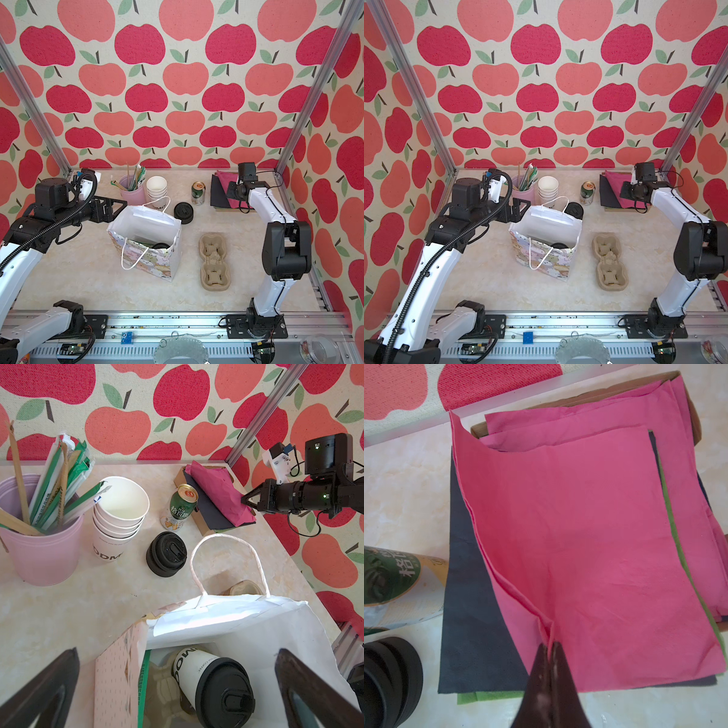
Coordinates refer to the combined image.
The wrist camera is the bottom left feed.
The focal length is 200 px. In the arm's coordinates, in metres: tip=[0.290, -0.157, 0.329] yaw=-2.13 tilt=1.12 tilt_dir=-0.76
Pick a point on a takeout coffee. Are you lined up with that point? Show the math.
Takeout coffee: pixel (214, 682)
Where the gripper would land if lowered vertically: (137, 672)
Gap right in the picture ≈ 0.133 m
Gap up in the picture ≈ 0.001 m
Picture right, in the arm's axes = (cos(yaw), sin(yaw)) = (cos(-2.13), sin(-2.13)) = (-0.531, -0.848)
Picture up, in the arm's axes = (-sin(yaw), cos(yaw)) = (0.848, -0.531)
Move = gap right · picture right + gap up · picture up = 0.133 · (-0.531, -0.848) + 0.001 · (0.848, -0.531) = (-0.070, -0.113) m
New position = tip + move = (0.290, -0.157) + (-0.070, -0.113) = (0.220, -0.270) m
Distance to move = √((-0.070)² + (-0.113)²) = 0.133 m
Lined up (within 0.02 m)? 0.133 ≥ 0.02, so no
